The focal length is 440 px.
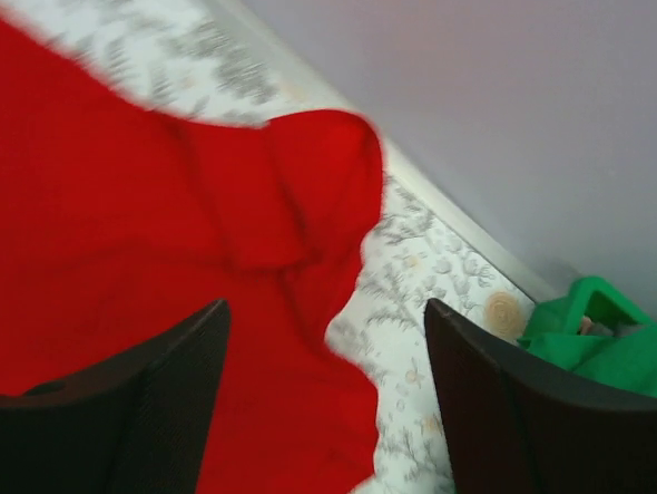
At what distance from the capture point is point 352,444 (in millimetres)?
297

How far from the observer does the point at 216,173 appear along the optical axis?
30.6 cm

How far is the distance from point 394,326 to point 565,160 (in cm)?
17.0

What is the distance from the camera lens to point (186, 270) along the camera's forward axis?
29.1 centimetres

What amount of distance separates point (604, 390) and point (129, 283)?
267mm

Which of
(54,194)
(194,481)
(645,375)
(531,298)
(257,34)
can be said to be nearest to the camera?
(194,481)

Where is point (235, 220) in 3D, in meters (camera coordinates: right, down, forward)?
(-0.064, -0.018, 0.303)

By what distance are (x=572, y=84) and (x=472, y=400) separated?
0.239 m

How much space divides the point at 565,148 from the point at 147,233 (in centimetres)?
28.7

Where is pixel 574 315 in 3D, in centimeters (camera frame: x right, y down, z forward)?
(17.7, 4.9, 31.2)

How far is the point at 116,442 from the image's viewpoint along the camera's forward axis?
7.2cm

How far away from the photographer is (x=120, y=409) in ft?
0.243

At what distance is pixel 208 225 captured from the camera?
300 millimetres

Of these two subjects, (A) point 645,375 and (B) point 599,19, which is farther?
(A) point 645,375

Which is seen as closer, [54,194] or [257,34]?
[54,194]

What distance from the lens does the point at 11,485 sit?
0.054 metres

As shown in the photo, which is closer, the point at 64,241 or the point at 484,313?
the point at 64,241

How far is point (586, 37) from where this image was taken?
239 millimetres

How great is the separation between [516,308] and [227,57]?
314 mm

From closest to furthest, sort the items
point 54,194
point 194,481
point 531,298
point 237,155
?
point 194,481 < point 54,194 < point 237,155 < point 531,298

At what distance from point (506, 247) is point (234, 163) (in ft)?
0.826

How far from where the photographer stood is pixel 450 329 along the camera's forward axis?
0.119 metres

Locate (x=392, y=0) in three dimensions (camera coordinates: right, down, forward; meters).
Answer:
(0.042, -0.163, 0.289)
